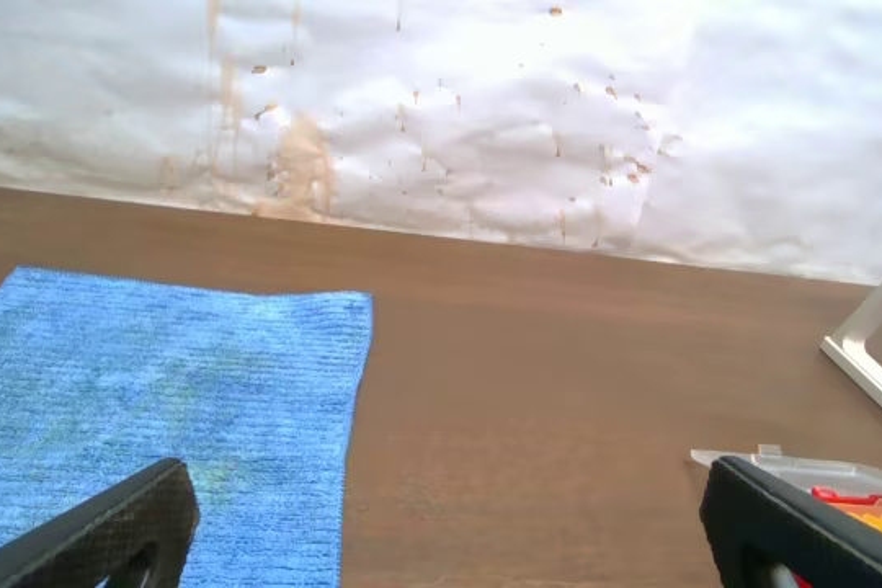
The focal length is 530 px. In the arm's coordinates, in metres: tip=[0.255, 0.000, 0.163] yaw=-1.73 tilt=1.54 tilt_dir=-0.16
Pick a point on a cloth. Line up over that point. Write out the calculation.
Cloth: at (100, 374)
Where the gripper would land: below the image
Error right in the image ≈ -0.217 m
Error up in the image ≈ 0.200 m
Image right, in the arm's axes = (cos(yaw), sin(yaw)) = (cos(-1.73), sin(-1.73)) = (-0.159, -0.987)
Image up, in the arm's axes = (-sin(yaw), cos(yaw)) = (0.987, -0.159)
Move = error right · image right + error up · image up = -0.217 · (-0.159, -0.987) + 0.200 · (0.987, -0.159) = (0.232, 0.182) m
Target = tip + move = (0.255, 0.000) + (0.232, 0.182) = (0.487, 0.182) m
Distance to move = √(0.232² + 0.182²) = 0.295 m
Lined up before moving (within 0.02 m)? 0.295 ≥ 0.02, so no
